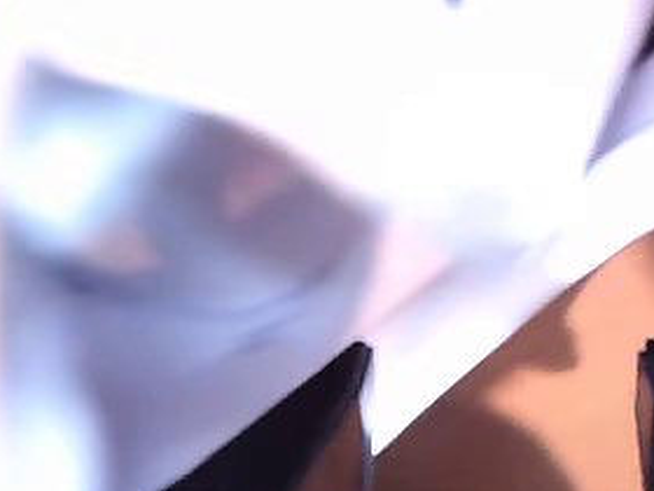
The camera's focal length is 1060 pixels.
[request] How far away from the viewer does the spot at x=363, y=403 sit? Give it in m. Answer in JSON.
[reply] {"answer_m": 0.119}
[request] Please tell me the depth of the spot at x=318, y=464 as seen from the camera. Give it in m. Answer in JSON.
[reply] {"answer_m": 0.105}
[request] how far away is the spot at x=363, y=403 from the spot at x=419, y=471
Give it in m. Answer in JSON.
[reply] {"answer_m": 0.111}
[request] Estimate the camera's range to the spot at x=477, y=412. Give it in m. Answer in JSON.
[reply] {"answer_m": 0.215}
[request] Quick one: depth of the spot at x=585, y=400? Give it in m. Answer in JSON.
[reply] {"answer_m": 0.201}
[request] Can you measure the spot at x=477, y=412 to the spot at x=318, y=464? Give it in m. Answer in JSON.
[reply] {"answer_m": 0.114}
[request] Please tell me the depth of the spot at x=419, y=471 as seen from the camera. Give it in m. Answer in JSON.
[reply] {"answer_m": 0.225}
